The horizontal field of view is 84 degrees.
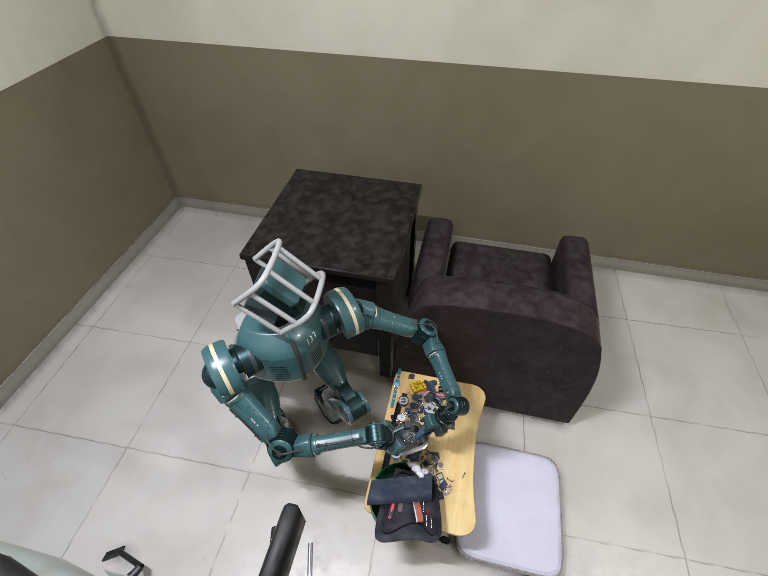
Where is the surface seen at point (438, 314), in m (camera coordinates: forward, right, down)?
(1.644, 0.209, 0.102)

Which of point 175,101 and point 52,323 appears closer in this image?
point 52,323

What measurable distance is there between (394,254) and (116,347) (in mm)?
1696

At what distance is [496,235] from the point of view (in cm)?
275.1

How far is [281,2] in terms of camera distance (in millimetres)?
2043

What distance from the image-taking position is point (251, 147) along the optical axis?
8.819ft

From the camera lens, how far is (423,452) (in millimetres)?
1675

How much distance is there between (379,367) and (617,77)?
175.4 cm

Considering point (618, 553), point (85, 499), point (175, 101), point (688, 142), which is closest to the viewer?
point (618, 553)

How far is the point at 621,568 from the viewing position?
164.5 centimetres

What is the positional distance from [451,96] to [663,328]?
1737 millimetres

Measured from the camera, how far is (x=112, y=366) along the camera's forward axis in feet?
7.455

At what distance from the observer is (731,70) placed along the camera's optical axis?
1.834m

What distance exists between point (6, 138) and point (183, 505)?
71.82 inches

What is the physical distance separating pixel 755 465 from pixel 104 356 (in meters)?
3.216

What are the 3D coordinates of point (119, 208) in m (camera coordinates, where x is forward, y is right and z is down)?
(2.643, -1.634, -0.491)

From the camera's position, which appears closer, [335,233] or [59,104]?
[335,233]

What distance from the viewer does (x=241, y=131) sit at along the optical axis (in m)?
2.619

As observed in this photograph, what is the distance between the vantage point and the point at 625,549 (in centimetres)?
168.7

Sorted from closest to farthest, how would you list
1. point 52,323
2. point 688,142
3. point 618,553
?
1. point 618,553
2. point 688,142
3. point 52,323

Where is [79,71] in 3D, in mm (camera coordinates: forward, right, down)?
(2239, -1593, -1132)

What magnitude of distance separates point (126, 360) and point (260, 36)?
1836 millimetres
